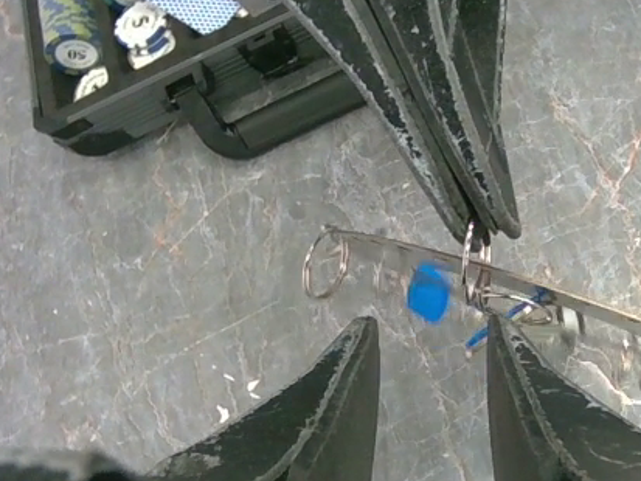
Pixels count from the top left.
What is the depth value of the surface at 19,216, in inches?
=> I'd estimate 21.5 inches.
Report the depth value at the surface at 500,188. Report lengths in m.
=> Maybe 0.128 meters.
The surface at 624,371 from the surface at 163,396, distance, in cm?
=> Best guess: 28.4 centimeters.
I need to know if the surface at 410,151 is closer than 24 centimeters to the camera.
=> Yes
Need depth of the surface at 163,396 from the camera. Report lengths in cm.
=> Roughly 44.9 centimeters.
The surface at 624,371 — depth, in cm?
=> About 34.6 centimeters.
